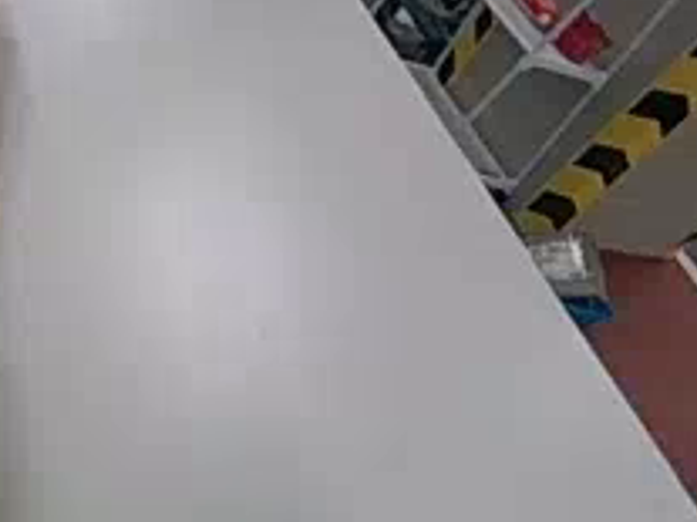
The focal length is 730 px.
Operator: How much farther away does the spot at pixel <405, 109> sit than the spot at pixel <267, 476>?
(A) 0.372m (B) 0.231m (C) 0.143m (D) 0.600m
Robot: (B)
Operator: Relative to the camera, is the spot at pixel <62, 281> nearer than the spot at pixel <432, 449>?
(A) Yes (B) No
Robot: (A)
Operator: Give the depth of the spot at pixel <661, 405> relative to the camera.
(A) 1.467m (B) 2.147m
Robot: (B)
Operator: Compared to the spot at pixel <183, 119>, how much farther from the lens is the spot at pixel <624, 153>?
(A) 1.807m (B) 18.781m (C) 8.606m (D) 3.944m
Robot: (A)
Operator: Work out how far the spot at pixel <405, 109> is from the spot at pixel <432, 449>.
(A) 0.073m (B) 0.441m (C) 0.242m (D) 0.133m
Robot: (C)
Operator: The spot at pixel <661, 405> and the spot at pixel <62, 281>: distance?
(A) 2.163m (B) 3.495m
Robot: (A)
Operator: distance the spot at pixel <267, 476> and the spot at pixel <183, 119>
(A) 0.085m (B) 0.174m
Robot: (B)
